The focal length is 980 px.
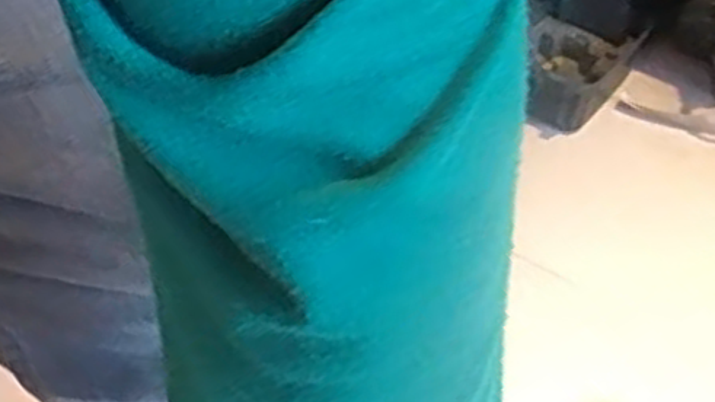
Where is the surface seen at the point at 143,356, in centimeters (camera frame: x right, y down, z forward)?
(-10.0, 7.2, 46.1)

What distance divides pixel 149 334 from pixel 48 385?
6.6 cm

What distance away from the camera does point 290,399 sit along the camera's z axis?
0.221 m

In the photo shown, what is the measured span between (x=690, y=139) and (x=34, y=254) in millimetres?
1156

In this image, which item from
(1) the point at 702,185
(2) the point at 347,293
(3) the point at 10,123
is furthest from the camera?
(1) the point at 702,185

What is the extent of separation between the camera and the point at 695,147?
55.12 inches

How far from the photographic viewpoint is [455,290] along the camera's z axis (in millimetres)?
205

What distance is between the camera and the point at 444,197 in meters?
0.193

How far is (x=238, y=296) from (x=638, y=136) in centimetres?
129.3

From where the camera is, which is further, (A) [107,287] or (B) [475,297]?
(A) [107,287]

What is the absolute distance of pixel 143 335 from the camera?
45.3 centimetres

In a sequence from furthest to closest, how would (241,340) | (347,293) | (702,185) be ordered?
(702,185) > (241,340) > (347,293)

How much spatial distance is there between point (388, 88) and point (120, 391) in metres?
0.333

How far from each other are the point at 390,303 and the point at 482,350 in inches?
1.35

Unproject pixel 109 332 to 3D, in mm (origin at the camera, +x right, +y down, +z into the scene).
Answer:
(-114, 61, 453)

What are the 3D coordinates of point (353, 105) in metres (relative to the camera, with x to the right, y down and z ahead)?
(-0.001, -0.018, 0.180)

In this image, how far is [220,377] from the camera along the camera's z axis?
9.33 inches

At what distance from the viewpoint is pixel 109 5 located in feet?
0.628

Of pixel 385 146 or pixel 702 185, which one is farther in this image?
pixel 702 185

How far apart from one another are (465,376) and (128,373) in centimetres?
28.0

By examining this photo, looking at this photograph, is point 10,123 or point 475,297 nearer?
point 475,297

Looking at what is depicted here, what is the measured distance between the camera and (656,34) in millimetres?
1455

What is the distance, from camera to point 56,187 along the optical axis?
389 mm
